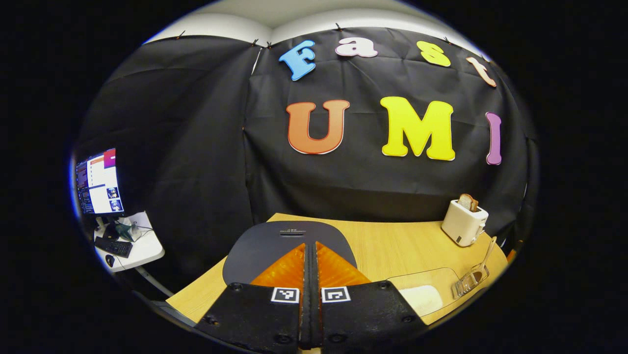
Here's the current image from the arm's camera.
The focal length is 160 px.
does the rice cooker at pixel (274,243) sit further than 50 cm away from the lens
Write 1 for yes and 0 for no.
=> 0
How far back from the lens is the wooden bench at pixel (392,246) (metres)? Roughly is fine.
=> 0.46 m
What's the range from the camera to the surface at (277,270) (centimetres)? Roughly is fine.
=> 9 cm
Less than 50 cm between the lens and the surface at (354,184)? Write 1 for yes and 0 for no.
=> 0
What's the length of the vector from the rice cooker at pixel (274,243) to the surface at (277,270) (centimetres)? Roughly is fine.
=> 17 cm
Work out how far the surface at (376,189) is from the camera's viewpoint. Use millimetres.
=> 611 mm
